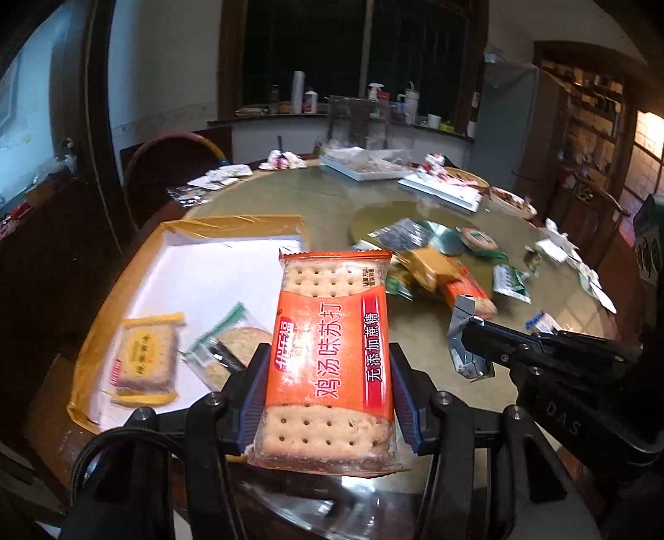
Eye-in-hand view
1. Depth of the surface at [374, 395] from the viewer in m? Round it. Format: JSON
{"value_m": 0.10}
2. Based on this photo, what's the distance between the surface at [261, 346] and the surface at [487, 341] in m? Round it. Format: JSON
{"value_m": 0.13}
3. How far is the surface at [261, 346] from me, looking through this camera in m? Round it. Format: JSON
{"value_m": 0.11}
4. Give me the range from the camera to the surface at [249, 117]. [m] Round it. Format: JSON
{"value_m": 1.30}
5. Please determine how far apart the surface at [354, 211] and the surface at [374, 395] are. [m] Round it. Format: JSON
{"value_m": 0.49}
6. How far does the surface at [487, 341] lie from the point of view of this shot in m? Round it. Format: JSON
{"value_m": 0.13}
7. I'm wondering how far the surface at [405, 220] is from the surface at [360, 254]. [m] Round it. Format: JSON
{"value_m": 0.26}
8. Quick one: depth of the surface at [354, 211] in m? Round it. Format: JSON
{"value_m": 0.55}
